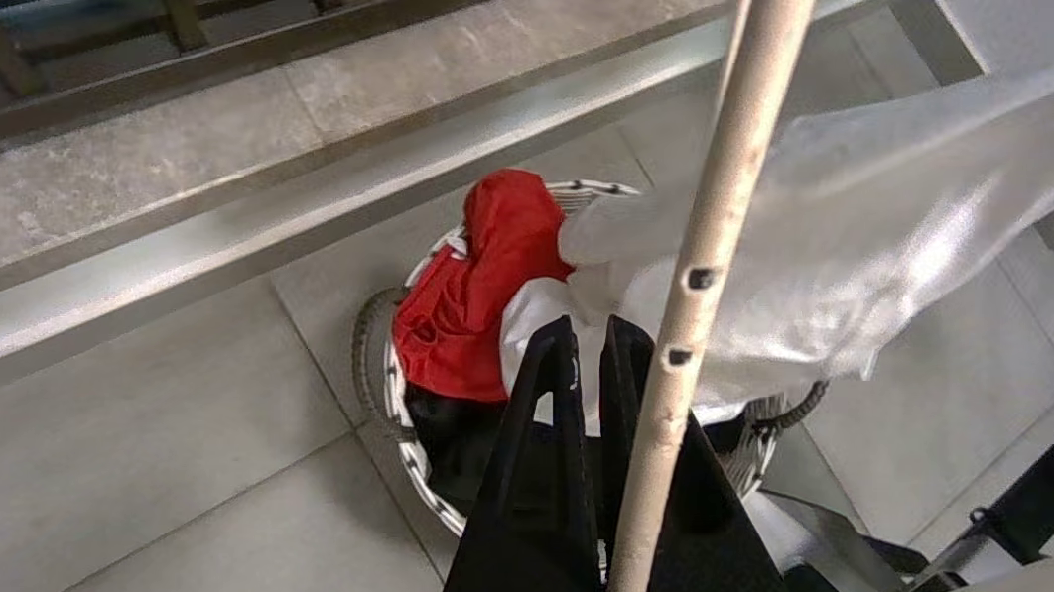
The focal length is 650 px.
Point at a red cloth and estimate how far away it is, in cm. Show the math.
Location: (448, 318)
Endpoints: (433, 391), (541, 180)
Apparent size = √((541 − 433)² + (391 − 180)²) = 237 px
True size ≈ 20.2 cm
Depth = focal length × true size / apparent size = 650 × 20.2 / 237 = 55.4 cm
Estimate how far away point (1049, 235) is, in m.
1.288
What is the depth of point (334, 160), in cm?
65.6
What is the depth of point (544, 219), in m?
0.544
